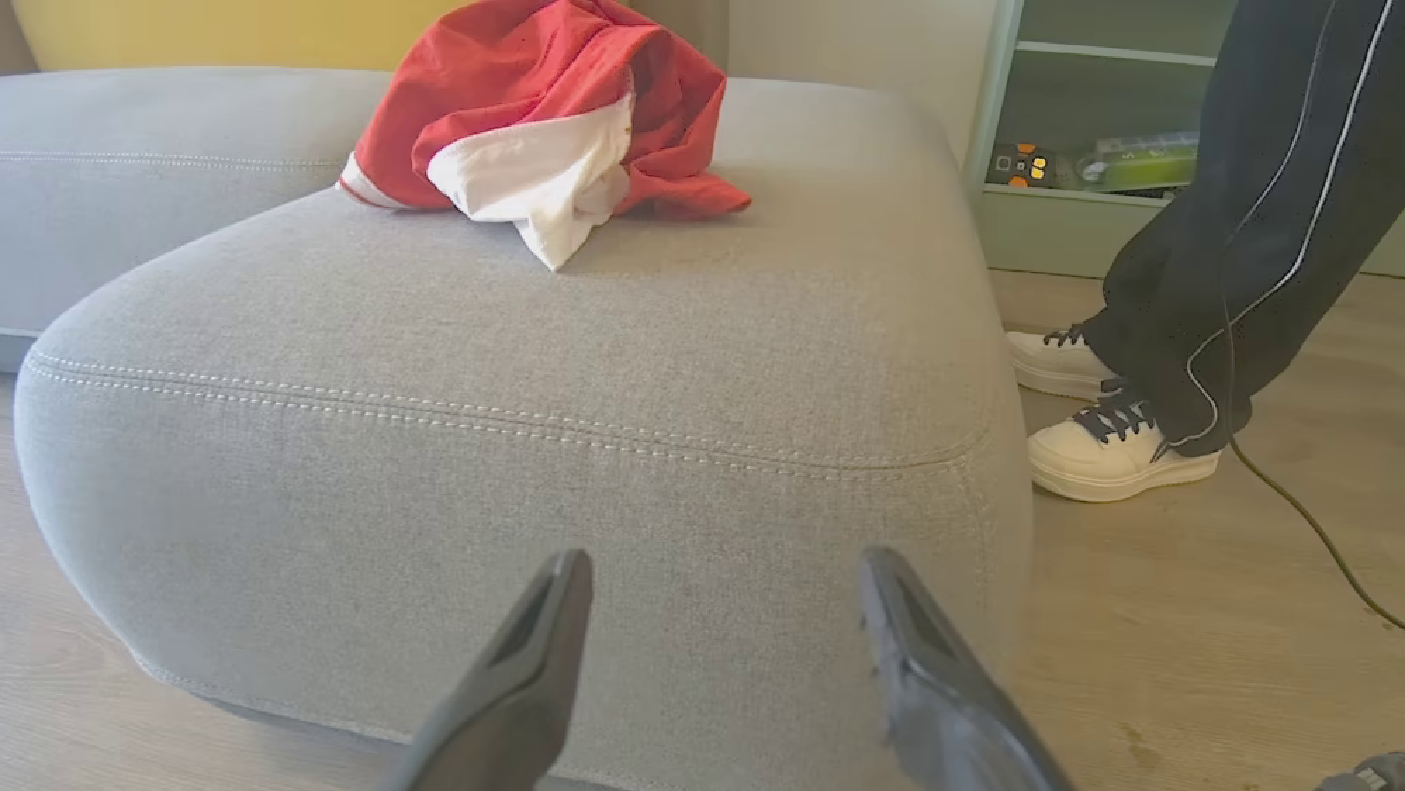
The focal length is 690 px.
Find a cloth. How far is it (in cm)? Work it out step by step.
Position in the image: (546, 117)
Edge pixels: (398, 69), (734, 187)
Size in pixels = sqrt((734 - 398)^2 + (187 - 69)^2) = 356 px
Physical size: about 19.9 cm
Depth = focal length * physical size / size in pixels = 690 * 19.9 / 356 = 38.6 cm
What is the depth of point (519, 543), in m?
0.308
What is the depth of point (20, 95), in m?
0.897
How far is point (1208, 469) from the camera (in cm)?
88.7
